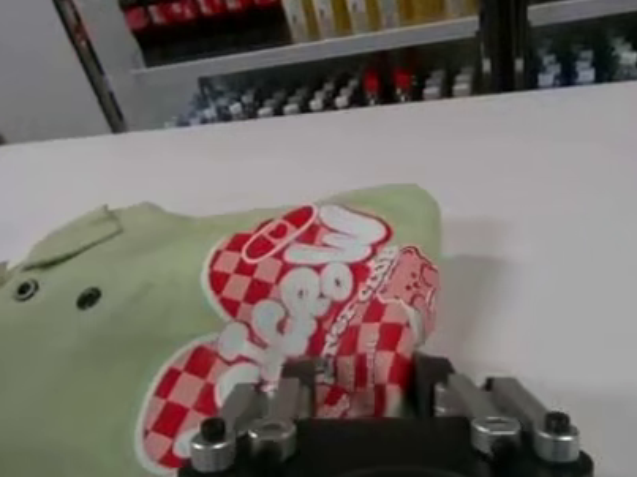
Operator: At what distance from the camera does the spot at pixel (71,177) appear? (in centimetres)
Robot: ~56.4 centimetres
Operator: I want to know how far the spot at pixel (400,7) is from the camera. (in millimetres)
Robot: ~1135 millimetres
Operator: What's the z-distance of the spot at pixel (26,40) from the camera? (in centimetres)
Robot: ~217.7 centimetres
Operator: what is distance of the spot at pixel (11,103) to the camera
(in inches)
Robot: ~93.8 inches
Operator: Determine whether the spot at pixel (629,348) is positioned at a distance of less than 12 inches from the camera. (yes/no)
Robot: yes
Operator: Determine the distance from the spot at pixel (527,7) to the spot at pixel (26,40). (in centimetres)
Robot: ~197.3 centimetres
